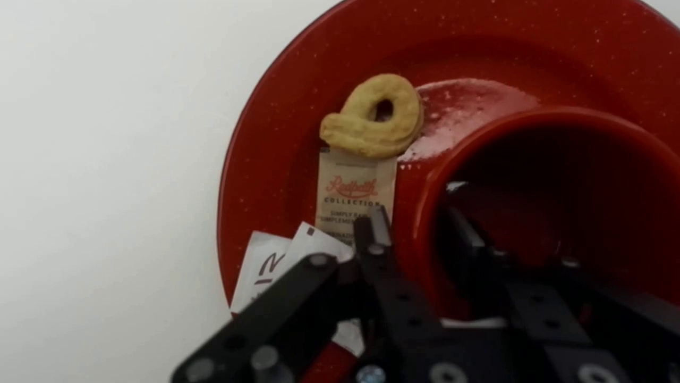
(1) Estimate the camera's range to the surface at (643, 27).
1: 0.182m
2: 0.265m
Solution: 1: 0.182m
(2) camera to the surface at (314, 46) distance pls
1: 0.199m
2: 0.101m
Solution: 1: 0.199m
(3) At what distance from the camera does the surface at (389, 85) appear?
1: 0.196m
2: 0.116m
Solution: 1: 0.196m
(4) Is the distance from the camera to the plate seen at (260, 159) smaller than the distance from the camera to the surface at (231, 365)?
1: No
2: Yes
Solution: 1: No
